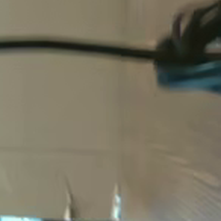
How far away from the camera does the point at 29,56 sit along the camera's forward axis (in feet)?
3.325

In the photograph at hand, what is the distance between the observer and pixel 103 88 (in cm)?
105.0

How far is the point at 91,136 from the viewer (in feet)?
3.456

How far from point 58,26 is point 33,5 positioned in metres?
0.067

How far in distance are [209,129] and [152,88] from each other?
0.705ft

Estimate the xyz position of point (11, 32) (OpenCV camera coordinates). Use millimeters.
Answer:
(-205, -162, 1002)

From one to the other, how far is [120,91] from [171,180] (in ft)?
1.040

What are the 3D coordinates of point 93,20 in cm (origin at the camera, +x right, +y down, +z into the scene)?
(-3.9, -18.7, 103.3)

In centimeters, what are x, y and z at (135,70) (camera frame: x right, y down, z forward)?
(3.9, -7.1, 89.7)

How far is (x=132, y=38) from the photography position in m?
0.924

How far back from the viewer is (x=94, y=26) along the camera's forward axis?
3.396 feet

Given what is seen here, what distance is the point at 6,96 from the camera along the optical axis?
1.011 meters

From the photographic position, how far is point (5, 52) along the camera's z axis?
3.284 feet

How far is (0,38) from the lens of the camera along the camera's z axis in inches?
39.34

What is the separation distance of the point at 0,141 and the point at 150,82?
36.8 centimetres

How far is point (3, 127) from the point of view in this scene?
40.01 inches
